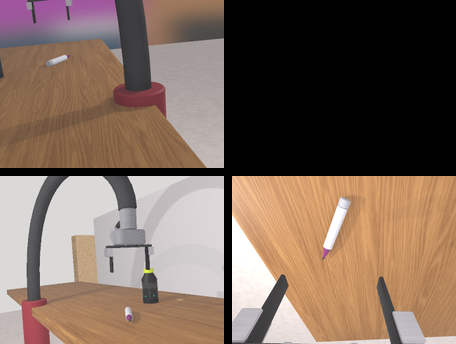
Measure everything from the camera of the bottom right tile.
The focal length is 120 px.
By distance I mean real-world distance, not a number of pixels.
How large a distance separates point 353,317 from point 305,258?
0.24 metres

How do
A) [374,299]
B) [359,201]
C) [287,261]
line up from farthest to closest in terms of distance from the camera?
1. [374,299]
2. [287,261]
3. [359,201]

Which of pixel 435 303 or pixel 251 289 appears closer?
pixel 435 303

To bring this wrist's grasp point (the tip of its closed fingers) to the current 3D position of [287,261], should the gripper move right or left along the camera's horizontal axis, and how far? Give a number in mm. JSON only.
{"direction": "left", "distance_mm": 106}

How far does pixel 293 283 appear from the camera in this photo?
0.969 ft

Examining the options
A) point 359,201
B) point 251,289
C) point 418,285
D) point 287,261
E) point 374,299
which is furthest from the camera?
point 251,289

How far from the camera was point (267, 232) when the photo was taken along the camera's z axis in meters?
0.22

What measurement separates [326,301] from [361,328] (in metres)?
0.17

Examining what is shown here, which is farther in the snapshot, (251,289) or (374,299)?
(251,289)

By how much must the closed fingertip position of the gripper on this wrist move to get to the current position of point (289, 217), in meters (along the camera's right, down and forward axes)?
(-0.079, -0.092, 0.079)

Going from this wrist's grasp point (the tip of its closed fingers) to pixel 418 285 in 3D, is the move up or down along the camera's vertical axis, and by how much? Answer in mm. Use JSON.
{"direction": "down", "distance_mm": 37}

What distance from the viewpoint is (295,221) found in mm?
208

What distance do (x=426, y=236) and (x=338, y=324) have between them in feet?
1.14

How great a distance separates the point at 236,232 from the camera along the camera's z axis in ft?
3.29

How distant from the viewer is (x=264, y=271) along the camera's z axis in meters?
1.24

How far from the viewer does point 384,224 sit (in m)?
0.21

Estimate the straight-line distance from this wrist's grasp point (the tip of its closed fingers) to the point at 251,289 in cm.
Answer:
167.7

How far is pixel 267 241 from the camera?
0.23 meters

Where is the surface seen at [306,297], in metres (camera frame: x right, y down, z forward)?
(-0.098, 0.100, 0.325)

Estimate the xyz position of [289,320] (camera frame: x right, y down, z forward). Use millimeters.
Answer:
(-779, 869, 1770)

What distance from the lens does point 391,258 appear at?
24.7 centimetres

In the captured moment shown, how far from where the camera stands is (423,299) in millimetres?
316

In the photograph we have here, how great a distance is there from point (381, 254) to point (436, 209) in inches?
4.31

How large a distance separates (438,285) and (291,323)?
6.617ft

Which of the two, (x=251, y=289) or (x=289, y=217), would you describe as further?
(x=251, y=289)

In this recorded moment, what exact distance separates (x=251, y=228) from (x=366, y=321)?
37.7 centimetres

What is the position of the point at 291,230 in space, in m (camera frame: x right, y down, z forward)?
(-0.092, -0.052, 0.218)
